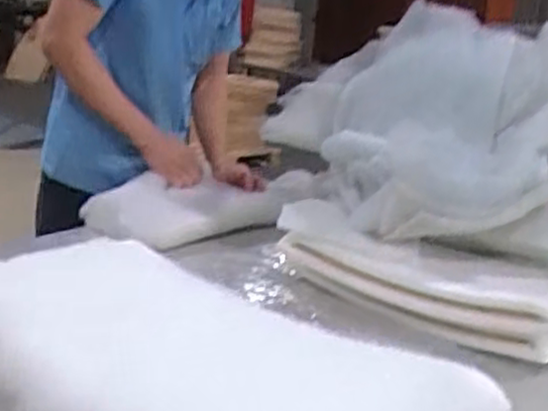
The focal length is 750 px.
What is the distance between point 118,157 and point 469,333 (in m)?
0.84

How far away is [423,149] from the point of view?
1.14 metres

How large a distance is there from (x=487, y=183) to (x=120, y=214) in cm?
68.0

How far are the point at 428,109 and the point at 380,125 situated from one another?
12.3cm

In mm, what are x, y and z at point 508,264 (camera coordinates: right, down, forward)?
(363, 92, 1167)

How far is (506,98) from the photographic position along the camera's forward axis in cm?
116.7

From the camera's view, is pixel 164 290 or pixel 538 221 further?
pixel 538 221

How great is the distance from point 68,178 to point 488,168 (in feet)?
2.92

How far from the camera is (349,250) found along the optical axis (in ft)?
4.06

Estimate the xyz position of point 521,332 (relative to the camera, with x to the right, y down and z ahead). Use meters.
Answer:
(0.352, 0.180, 1.073)

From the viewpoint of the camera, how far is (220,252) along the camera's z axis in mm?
1418

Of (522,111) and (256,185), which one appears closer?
(522,111)

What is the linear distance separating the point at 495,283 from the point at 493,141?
216 mm

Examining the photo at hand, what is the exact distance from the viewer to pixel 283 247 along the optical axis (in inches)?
51.10

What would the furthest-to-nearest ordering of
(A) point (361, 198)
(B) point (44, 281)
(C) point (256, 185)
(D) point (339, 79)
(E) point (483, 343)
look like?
(C) point (256, 185) → (D) point (339, 79) → (A) point (361, 198) → (E) point (483, 343) → (B) point (44, 281)

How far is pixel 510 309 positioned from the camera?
3.535 feet

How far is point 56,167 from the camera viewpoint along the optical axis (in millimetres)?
1554

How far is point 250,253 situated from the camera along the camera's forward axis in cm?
138.0

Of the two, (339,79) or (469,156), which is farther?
(339,79)

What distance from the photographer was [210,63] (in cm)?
170.0

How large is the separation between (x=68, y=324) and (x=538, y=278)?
0.74 meters

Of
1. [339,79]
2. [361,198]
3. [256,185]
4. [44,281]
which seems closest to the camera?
[44,281]

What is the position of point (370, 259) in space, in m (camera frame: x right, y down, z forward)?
(0.155, 0.088, 1.213)
